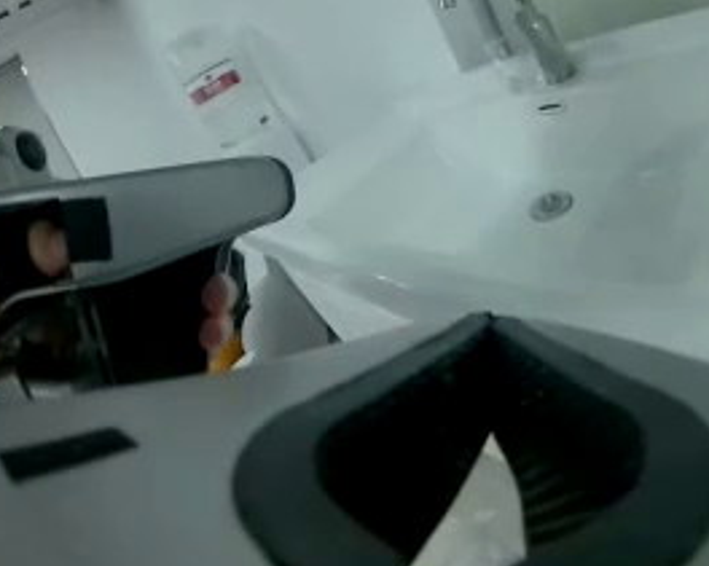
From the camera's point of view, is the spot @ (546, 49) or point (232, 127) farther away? point (232, 127)
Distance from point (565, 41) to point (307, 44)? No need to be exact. around 79 cm
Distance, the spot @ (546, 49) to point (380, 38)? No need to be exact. around 50 cm
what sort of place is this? it looks like a bathroom or washroom, with a white sink.
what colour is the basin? white
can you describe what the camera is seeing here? the view is tilted and a bit blurry, with a white basin, its drain and a metal tap on the right. grey and black gripper parts fill much of the foreground, and some fingertips show on the left. behind them is a pale wall with a whitish item that has a red label.
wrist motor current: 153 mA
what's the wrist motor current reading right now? 153 mA
